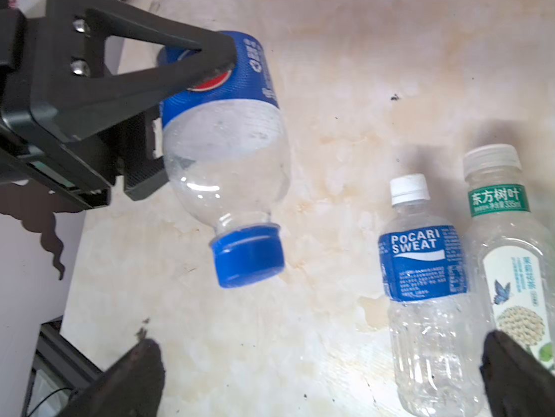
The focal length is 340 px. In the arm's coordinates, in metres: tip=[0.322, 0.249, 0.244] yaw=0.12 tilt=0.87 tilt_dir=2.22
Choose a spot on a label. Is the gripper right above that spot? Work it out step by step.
Label: at (421, 255)
Spot straight below the gripper: (443, 290)
Gap right in the picture ≈ -0.013 m
Gap up in the picture ≈ 0.024 m
Picture right, in the arm's axes = (cos(yaw), sin(yaw)) = (cos(0.12), sin(0.12)) = (0.993, 0.120)
Picture up, in the arm's axes = (-sin(yaw), cos(yaw)) = (-0.120, 0.993)
Move = gap right × picture right + gap up × picture up = -0.013 × (0.993, 0.120) + 0.024 × (-0.120, 0.993) = (-0.016, 0.022) m
New position = tip + move = (0.322, 0.249) + (-0.016, 0.022) = (0.306, 0.271) m
Length of the move = √((-0.016)² + 0.022²) = 0.027 m
Lined up (within 0.02 m)? 0.027 ≥ 0.02, so no
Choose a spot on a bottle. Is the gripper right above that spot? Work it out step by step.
Bottle: at (437, 357)
Spot straight below the gripper: (443, 290)
Gap right in the picture ≈ -0.008 m
Gap up in the picture ≈ -0.041 m
Picture right, in the arm's axes = (cos(yaw), sin(yaw)) = (cos(0.12), sin(0.12)) = (0.993, 0.120)
Picture up, in the arm's axes = (-sin(yaw), cos(yaw)) = (-0.120, 0.993)
Move = gap right × picture right + gap up × picture up = -0.008 × (0.993, 0.120) + (-0.041) × (-0.120, 0.993) = (-0.003, -0.042) m
New position = tip + move = (0.322, 0.249) + (-0.003, -0.042) = (0.319, 0.207) m
Length of the move = √((-0.003)² + (-0.042)²) = 0.042 m
Lined up (within 0.02 m)? 0.042 ≥ 0.02, so no
